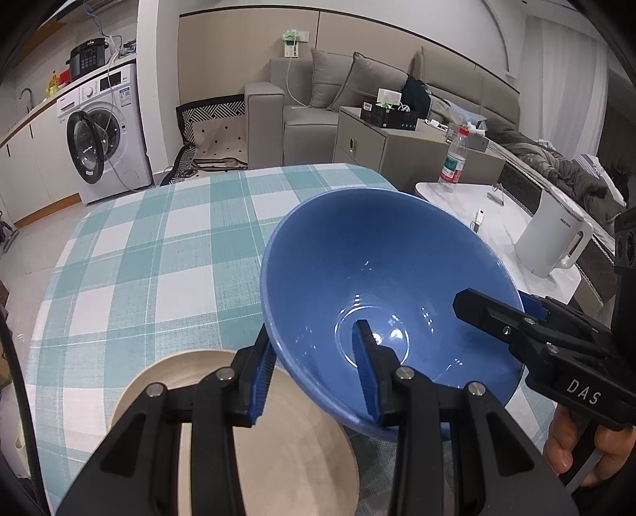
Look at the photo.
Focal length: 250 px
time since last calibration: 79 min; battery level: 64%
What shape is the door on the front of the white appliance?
The door is round.

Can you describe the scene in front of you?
I see a table with a checked cloth, where a blue bowl is held up by black grippers above a cream-coloured plate. Behind it is a small living space with a grey sofa, a bed with rumpled bedding and a side table holding a bottle and a white kettle. A washing machine stands under a counter on the left.

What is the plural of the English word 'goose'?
Geese

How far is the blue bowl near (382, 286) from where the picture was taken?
189 mm

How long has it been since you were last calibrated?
It has been 79 minutes since my last calibration.

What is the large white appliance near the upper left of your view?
A washing machine

